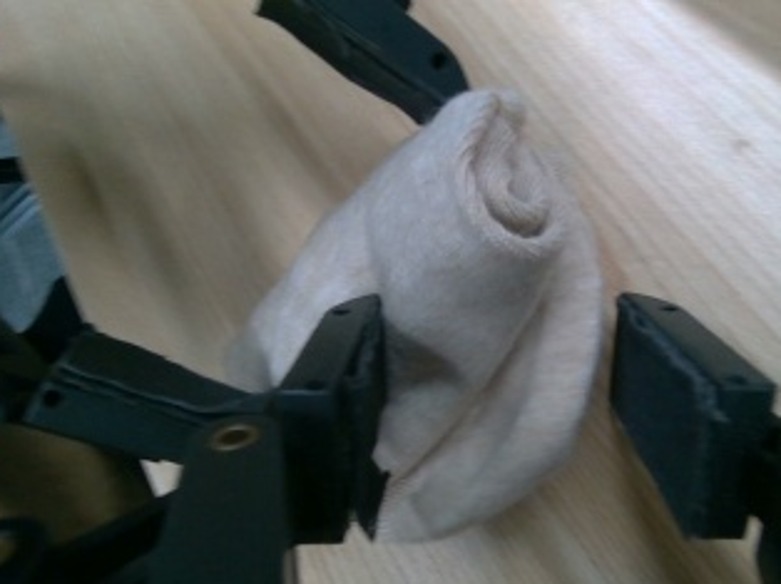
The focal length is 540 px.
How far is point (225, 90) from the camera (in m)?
0.164
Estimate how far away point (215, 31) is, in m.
0.172
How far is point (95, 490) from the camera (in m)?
0.204
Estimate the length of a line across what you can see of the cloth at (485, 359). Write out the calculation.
True size ≈ 5.4 cm
Endpoints: (341, 205), (569, 448)
Size in pixels = √((569 - 341)² + (448 - 205)²) = 333 px
